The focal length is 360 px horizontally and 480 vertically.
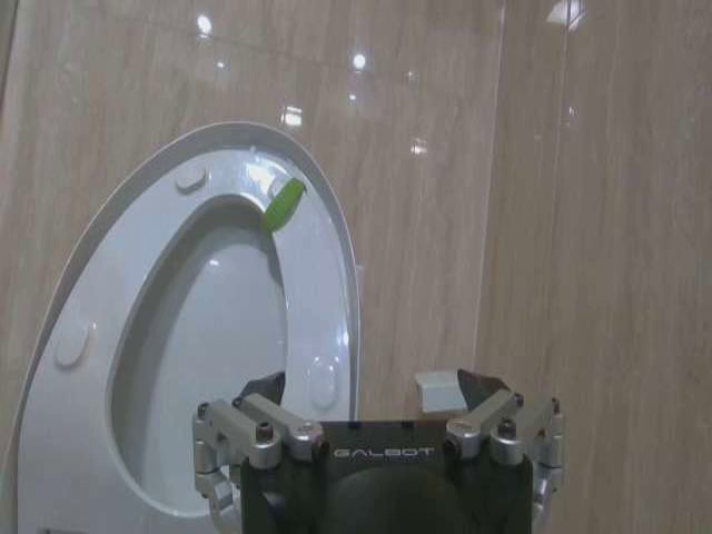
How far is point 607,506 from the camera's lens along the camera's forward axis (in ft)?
1.441

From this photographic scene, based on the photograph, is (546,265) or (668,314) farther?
(546,265)

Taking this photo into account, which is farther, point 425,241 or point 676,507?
point 425,241

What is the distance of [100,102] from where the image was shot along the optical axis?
0.781 meters

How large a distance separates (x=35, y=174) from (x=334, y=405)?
783mm

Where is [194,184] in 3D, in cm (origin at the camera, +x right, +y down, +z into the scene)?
(-22.6, -9.2, 49.6)

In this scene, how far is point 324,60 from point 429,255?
0.406m

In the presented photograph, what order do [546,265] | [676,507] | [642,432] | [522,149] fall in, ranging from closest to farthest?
[676,507] < [642,432] < [546,265] < [522,149]

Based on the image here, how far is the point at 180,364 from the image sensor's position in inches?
19.37

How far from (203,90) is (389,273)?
0.510 meters

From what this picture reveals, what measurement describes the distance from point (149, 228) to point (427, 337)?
1.750 ft

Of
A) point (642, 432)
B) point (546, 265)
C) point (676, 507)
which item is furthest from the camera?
point (546, 265)

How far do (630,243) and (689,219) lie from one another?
0.250 ft

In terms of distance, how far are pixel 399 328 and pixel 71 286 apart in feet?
1.818

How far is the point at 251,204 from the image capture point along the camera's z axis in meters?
0.505

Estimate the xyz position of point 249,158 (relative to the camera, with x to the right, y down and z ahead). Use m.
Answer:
(-0.160, -0.126, 0.529)

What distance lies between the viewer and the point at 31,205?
0.752 meters

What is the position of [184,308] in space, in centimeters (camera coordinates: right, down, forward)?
(-24.5, 3.7, 50.6)

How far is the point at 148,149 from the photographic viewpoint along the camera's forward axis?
77.8cm

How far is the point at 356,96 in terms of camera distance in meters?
0.816

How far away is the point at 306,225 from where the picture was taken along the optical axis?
50.1 centimetres

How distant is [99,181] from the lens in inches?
30.15

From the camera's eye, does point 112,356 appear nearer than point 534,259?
Yes
